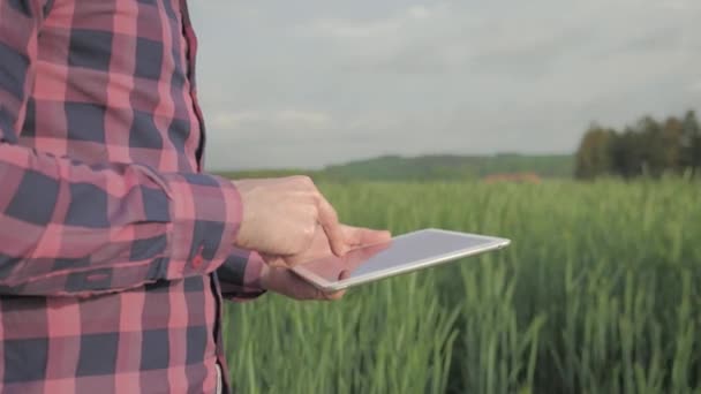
Grasp planning: width of the shirt cuff near x=201, y=222, in feet? 0.2
Find the depth of the white tablet. In feet, please. 5.1
Real size comparison: the white tablet versus the shirt cuff near x=201, y=222. Which is bigger? white tablet
